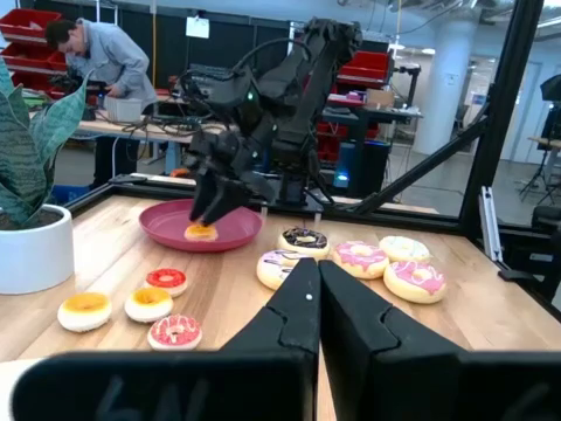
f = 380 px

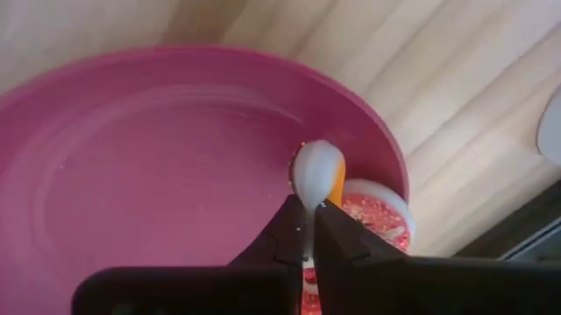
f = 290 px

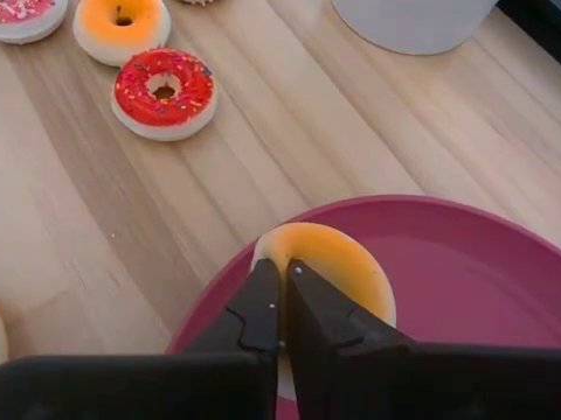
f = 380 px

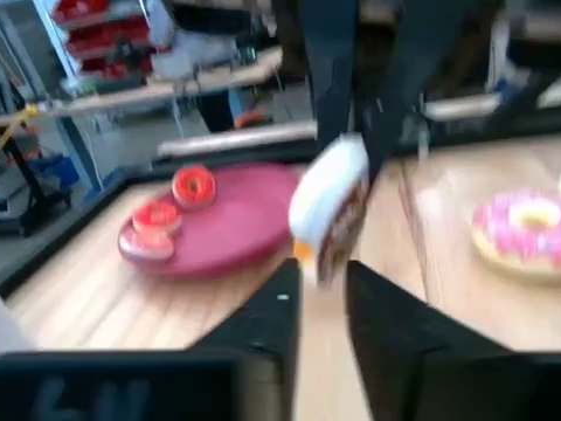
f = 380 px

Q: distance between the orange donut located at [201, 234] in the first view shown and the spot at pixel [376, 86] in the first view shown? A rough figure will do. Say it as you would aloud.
three hundred nineteen centimetres

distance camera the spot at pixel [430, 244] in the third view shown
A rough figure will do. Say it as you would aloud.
seventeen centimetres

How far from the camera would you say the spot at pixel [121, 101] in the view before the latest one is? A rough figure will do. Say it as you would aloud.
seventeen centimetres

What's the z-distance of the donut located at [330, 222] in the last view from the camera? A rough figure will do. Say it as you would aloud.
eleven centimetres

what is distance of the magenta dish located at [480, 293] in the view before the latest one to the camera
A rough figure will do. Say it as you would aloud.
seventeen centimetres

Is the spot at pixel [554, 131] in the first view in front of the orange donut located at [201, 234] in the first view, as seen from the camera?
no

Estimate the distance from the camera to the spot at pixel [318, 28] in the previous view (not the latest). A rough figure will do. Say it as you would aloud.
twenty-three centimetres

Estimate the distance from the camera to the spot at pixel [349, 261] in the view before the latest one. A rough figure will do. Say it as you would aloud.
eleven centimetres

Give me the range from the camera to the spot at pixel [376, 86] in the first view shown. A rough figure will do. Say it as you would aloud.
three hundred thirty-nine centimetres

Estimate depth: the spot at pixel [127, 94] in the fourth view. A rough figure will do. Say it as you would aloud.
one hundred eighty-seven centimetres

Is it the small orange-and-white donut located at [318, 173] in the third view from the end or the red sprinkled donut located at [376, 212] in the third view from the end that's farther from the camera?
the red sprinkled donut

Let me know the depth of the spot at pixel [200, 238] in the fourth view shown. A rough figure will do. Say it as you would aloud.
thirty-nine centimetres

